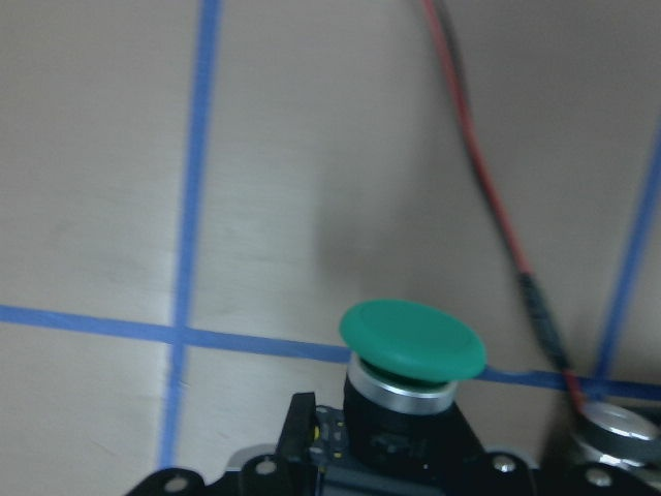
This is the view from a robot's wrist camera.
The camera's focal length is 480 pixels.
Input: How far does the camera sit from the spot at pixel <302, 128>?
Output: 25.4 cm
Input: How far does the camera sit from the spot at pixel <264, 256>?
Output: 26.6 cm
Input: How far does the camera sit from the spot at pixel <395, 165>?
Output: 25.8 cm
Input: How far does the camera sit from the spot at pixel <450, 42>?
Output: 24.7 cm
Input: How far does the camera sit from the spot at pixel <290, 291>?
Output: 27.1 cm
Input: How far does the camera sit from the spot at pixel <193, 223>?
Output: 26.2 cm
